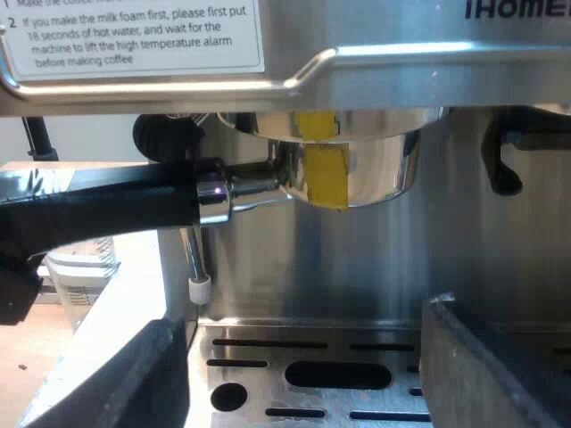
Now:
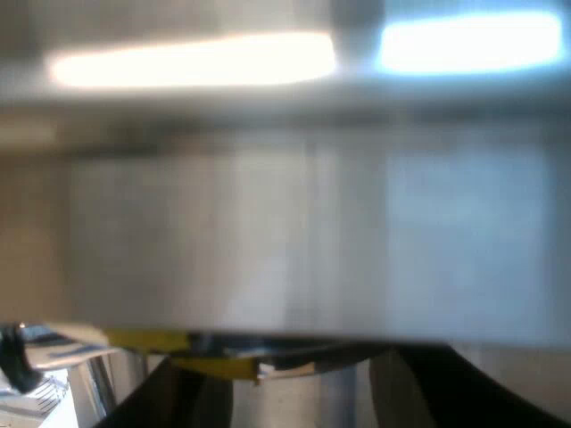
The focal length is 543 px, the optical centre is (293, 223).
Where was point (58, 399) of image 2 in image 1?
[118, 262]
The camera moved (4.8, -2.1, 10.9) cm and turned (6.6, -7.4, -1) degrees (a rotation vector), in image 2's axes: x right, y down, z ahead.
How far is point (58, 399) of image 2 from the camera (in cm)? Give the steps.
In image 1: (118, 262)
Lens distortion: small
Without the rotation = (118, 262) rotated by (-6.6, 7.4, 1) degrees = (190, 321)
Shift in x = 190 - 58 = 132 px
Pixels from centre = 190 - 293 = -103 px
Depth = (focal length * move right - pixels from centre * move ahead) / shift = (543 * 4.8 - (-103) * 10.9) / 132 = (2606.4 - (-1122.7)) / 132 = 3729.1 / 132 = 28.3 cm
